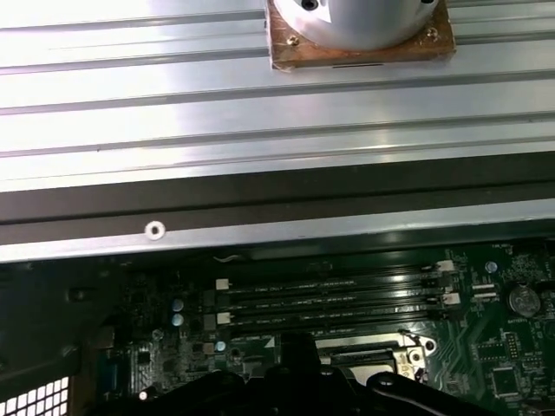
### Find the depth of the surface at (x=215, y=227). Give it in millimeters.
around 88 mm

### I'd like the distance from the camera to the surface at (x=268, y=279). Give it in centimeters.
around 23.1 cm

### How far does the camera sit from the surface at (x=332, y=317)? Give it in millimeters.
around 225 mm

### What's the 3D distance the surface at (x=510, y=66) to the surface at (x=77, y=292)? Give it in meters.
around 0.367 m

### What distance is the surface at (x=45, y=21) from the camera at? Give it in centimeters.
around 30.7 cm

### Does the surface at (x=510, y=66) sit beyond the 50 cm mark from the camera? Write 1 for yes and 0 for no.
0

